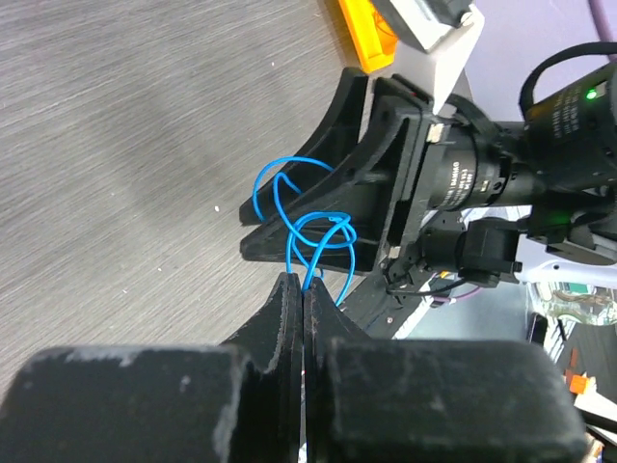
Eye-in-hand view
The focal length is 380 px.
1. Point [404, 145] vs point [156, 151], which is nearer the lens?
point [404, 145]
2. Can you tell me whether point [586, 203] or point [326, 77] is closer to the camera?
point [586, 203]
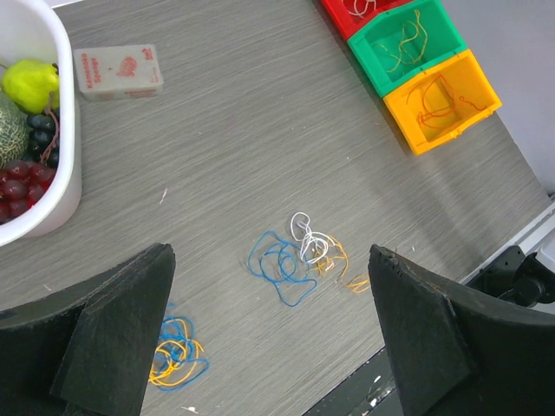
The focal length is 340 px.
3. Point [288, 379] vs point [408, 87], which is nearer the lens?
point [288, 379]
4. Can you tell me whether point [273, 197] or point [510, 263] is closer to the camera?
point [273, 197]
